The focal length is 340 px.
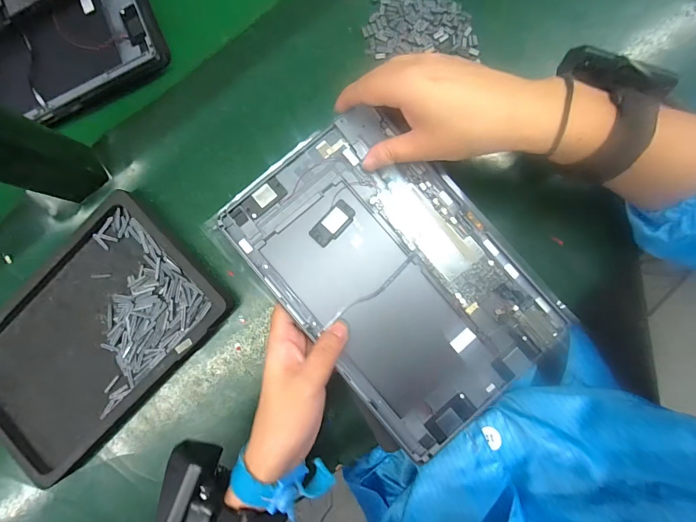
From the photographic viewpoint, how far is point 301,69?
1.092 feet

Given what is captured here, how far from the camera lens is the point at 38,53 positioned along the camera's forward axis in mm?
343

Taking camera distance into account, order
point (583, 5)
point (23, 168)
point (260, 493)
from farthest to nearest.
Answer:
point (583, 5), point (23, 168), point (260, 493)

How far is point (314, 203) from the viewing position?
0.950 ft

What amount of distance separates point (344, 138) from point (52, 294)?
31.7cm

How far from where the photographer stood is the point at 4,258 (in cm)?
34.4

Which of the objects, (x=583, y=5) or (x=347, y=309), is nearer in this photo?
(x=347, y=309)

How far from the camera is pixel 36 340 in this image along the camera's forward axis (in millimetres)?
334

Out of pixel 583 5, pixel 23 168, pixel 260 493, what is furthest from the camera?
pixel 583 5

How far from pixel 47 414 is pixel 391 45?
0.476m

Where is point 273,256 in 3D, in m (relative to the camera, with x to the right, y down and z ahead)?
(-0.062, -0.004, 0.283)

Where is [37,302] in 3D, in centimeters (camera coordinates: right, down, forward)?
(-30.1, 4.0, 33.3)

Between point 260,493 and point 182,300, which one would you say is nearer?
point 260,493

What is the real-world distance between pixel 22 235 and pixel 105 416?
0.201m

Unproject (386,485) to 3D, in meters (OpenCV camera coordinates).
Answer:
(0.046, 0.268, 0.412)

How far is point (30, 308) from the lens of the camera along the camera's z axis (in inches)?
13.18

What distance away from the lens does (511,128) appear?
0.218m

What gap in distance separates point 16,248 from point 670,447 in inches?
23.16

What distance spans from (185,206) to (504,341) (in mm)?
315

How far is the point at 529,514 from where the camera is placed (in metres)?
0.252

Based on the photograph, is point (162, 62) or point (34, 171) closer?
point (34, 171)

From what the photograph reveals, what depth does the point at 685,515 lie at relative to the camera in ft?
0.616

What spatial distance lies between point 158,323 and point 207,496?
6.09 inches
